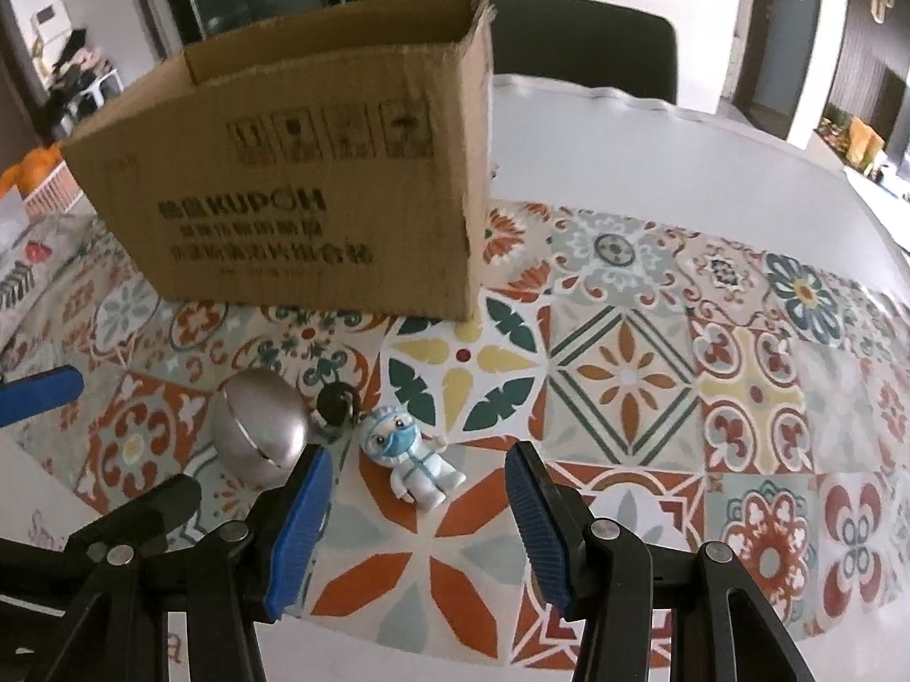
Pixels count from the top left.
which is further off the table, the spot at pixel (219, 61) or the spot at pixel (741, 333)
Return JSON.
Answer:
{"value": "spot at pixel (219, 61)"}
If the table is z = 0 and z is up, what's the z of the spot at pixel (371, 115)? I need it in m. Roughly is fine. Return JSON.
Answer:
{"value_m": 0.13}
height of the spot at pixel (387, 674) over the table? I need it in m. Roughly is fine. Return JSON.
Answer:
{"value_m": 0.00}
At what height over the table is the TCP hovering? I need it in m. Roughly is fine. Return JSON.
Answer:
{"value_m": 0.06}
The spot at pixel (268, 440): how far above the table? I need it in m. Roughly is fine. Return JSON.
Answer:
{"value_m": 0.03}
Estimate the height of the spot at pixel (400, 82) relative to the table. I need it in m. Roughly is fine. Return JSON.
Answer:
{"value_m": 0.14}
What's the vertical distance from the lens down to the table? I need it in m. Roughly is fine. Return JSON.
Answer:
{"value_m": 0.18}
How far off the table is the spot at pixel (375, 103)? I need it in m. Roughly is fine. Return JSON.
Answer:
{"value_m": 0.13}
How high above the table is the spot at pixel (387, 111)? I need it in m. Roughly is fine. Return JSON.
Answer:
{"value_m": 0.13}
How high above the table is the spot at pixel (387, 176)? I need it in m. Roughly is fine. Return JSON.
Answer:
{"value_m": 0.10}
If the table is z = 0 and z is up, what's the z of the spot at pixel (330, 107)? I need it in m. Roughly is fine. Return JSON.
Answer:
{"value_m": 0.13}
